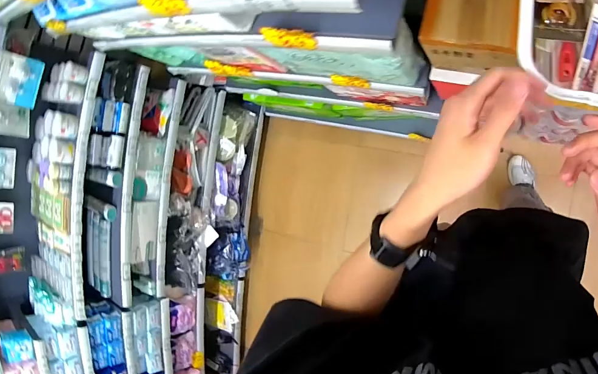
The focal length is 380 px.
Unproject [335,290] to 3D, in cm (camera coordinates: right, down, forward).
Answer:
(4.1, 12.5, 44.5)

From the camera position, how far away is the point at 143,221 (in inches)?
53.12

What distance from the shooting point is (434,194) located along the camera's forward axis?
0.312 metres

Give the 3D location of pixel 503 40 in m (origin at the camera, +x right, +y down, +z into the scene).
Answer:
(0.333, -0.246, 0.524)

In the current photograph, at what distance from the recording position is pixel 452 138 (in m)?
0.290

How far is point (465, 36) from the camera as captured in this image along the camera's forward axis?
0.558m

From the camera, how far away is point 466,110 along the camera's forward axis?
28.1 cm

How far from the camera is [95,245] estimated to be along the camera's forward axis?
1.263m

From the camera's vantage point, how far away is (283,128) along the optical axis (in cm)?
185.3

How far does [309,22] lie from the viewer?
57.7 cm

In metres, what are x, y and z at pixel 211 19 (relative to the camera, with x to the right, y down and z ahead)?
(-0.165, -0.282, 0.597)

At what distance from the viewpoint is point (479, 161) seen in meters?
0.277
